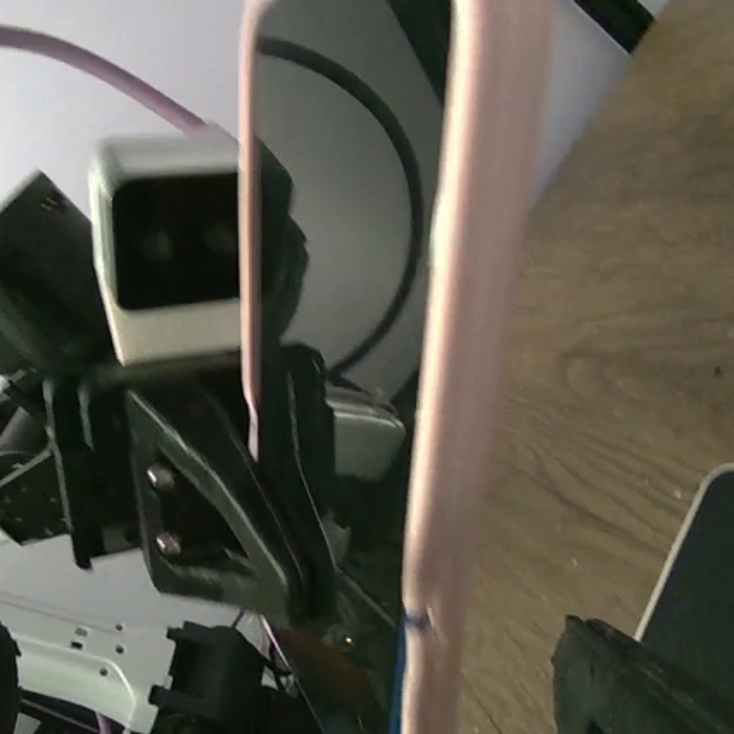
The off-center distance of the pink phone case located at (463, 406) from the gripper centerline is two centimetres right.
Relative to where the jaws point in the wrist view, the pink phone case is four centimetres up.
